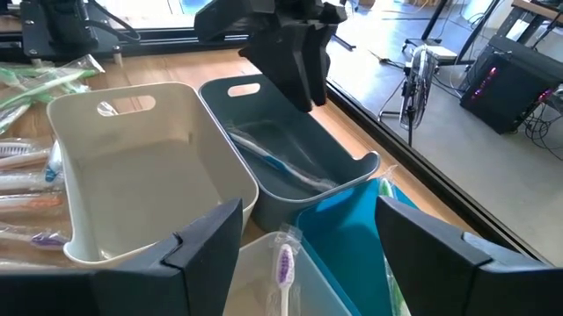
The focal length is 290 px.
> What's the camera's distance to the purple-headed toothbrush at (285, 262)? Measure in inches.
Around 8.2 in.
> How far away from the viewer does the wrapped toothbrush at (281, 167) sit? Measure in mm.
Around 362 mm.
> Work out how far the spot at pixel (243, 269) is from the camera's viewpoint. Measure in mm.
Around 229 mm.
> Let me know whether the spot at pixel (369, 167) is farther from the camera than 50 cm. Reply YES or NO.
NO.
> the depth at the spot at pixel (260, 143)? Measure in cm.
Around 39.3 cm.
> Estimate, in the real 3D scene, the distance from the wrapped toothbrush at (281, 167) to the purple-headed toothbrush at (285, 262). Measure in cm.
Around 16.7 cm.
